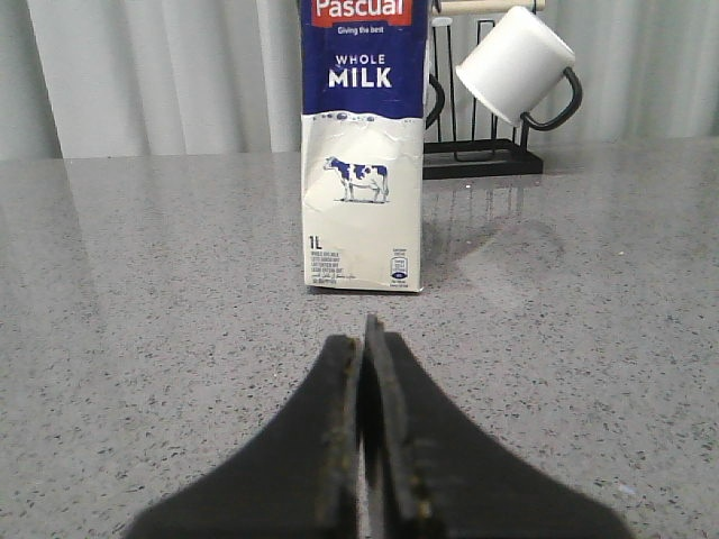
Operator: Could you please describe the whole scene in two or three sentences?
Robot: A blue and white carton of Pascual whole milk stands on a speckled grey surface, with its top cut off by the edge of the photo. Behind it, a white mug with a dark handle hangs on a black rack, in front of a pale, ridged background. The dark, blurry tips of the gripper can be seen at the bottom.
Operator: How far does the camera sit from the spot at <513, 202>? Tell me briefly.
Robot: 51.8 cm or so.
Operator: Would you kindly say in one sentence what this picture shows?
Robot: The picture shows a carton of whole milk on a speckled grey surface, with a white mug on a black rack behind it and a dark gripper in the foreground.
